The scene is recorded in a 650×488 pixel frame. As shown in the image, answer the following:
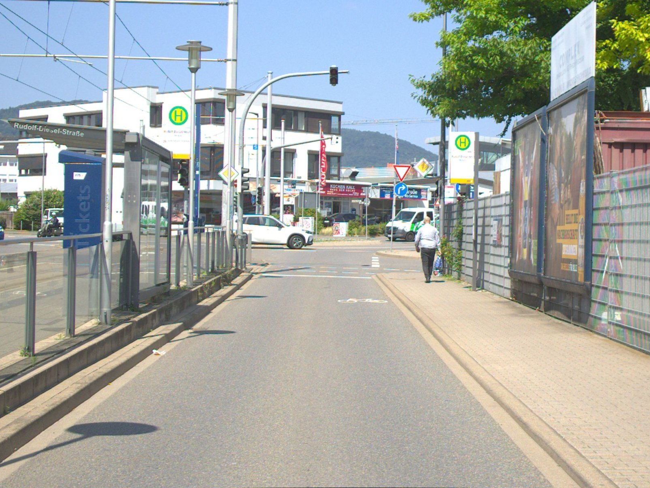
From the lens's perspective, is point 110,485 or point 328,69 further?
point 328,69

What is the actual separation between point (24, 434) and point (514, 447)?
3326mm

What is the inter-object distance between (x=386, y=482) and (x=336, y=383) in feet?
17.1

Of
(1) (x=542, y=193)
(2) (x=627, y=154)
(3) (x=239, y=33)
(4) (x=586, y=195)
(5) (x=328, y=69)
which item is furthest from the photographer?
(5) (x=328, y=69)

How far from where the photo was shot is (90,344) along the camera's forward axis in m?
13.9

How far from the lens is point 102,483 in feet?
27.2

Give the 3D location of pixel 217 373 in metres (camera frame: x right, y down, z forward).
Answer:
(-1.10, 1.31, 14.24)

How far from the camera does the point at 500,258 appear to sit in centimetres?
3004

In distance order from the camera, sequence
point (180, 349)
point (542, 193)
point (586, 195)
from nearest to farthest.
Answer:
point (180, 349)
point (586, 195)
point (542, 193)

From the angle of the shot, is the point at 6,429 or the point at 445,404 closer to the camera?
the point at 6,429

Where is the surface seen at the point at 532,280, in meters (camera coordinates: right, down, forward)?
(3.76, 0.66, 25.15)

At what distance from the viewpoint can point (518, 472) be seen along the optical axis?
339 inches

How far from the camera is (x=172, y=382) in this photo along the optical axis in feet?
43.5

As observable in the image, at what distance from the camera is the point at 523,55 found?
1285 inches

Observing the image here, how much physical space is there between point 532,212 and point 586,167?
5438 millimetres

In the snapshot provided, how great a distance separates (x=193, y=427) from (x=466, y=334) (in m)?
8.42

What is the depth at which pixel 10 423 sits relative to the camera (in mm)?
9875

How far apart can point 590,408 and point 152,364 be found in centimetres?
560

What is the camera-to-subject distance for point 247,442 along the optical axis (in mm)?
9763

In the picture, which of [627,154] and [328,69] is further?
[328,69]

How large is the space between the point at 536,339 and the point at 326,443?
8.12m

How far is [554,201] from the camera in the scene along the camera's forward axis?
22.1 m

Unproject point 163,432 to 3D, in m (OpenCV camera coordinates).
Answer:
(-1.18, 1.37, 10.22)
